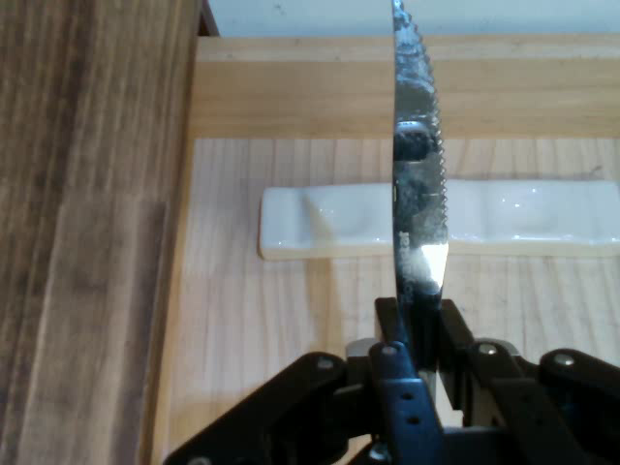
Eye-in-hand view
Q: Looking at this photo, what's the depth of the spot at pixel [344, 339]? In millimeters, please.
A: roughly 349 mm
Q: Find the distance between the spot at pixel [113, 406] and the camera. In millimeters, please.
A: roughly 237 mm
Q: how far apart the knife at pixel [417, 165] and the spot at pixel [351, 315]
In millimeters, please.
A: roughly 198 mm
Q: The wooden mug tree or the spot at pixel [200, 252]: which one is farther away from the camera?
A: wooden mug tree not visible
